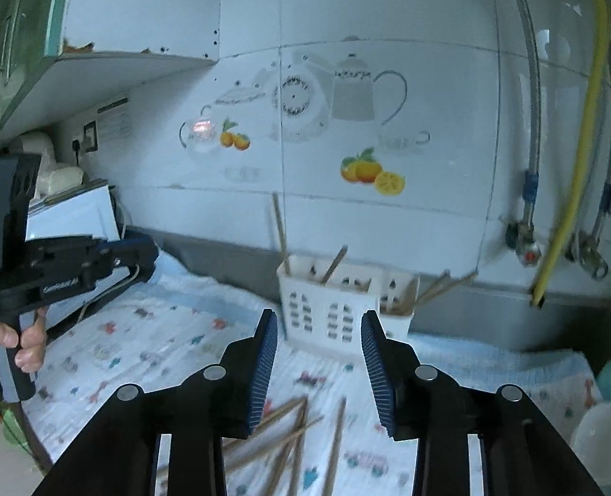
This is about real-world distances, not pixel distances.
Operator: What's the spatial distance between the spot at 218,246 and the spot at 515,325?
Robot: 576 millimeters
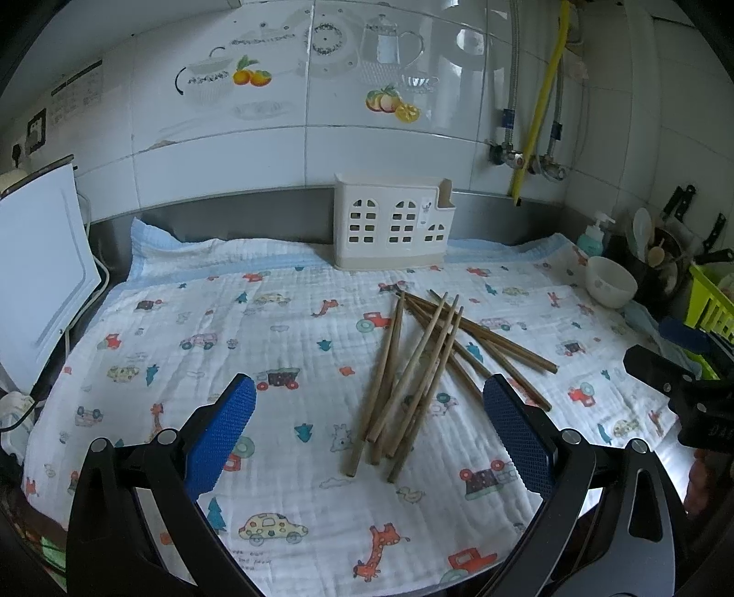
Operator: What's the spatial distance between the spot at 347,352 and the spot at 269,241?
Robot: 260 millimeters
